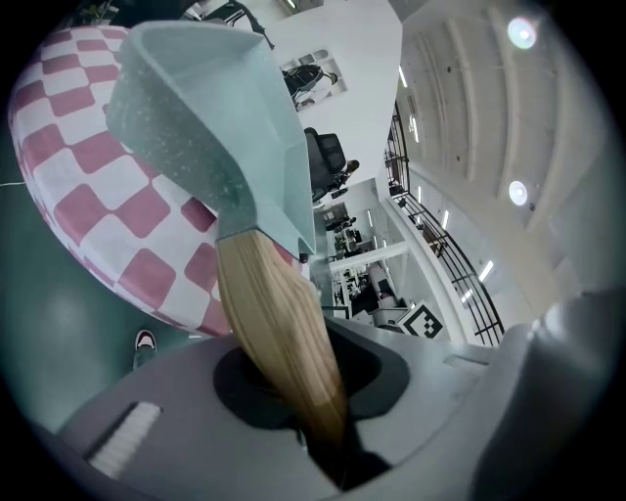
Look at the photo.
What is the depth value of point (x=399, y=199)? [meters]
About 5.56 m from the camera.
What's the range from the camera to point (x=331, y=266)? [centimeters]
Depth: 453 cm.
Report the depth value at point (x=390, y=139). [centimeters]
Estimated at 400 cm.
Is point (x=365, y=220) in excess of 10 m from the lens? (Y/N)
N
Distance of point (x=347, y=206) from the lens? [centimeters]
I'd say 685 cm.
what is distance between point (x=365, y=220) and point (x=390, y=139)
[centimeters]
375 cm
